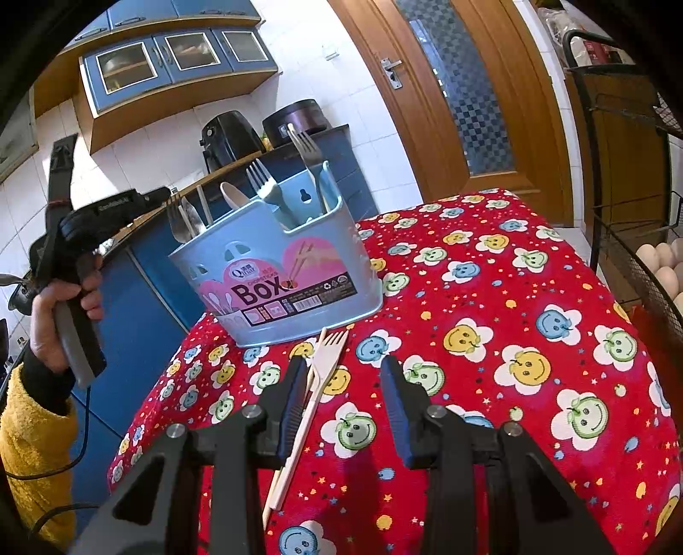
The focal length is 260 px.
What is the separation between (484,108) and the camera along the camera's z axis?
862 millimetres

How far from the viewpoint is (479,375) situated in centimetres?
15.0

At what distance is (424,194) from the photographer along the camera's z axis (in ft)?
4.334

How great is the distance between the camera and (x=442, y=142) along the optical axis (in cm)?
107.7

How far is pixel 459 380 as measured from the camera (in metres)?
0.155

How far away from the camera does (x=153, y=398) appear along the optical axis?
302 mm

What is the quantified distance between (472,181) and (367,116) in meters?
0.658

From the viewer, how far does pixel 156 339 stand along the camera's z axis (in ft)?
1.869

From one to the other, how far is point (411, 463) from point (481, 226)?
0.307 m

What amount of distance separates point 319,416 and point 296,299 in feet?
0.365

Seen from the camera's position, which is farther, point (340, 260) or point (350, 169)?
point (350, 169)

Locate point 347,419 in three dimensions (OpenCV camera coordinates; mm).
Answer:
(3, 85, 168)

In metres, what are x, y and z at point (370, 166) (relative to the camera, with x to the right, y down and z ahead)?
(0.163, -0.756, 1.382)

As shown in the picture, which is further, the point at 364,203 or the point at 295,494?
the point at 364,203

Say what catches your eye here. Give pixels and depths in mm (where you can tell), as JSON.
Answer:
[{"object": "red flowered tablecloth", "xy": [512, 299], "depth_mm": 183}, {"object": "blue utensil caddy", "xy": [273, 273], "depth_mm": 226}, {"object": "yellow sleeve", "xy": [30, 448]}, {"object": "wooden fork", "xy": [316, 393], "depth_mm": 195}]

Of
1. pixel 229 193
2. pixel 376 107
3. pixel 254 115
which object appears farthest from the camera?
pixel 254 115

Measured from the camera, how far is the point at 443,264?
0.868 feet

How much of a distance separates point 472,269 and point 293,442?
0.225 metres
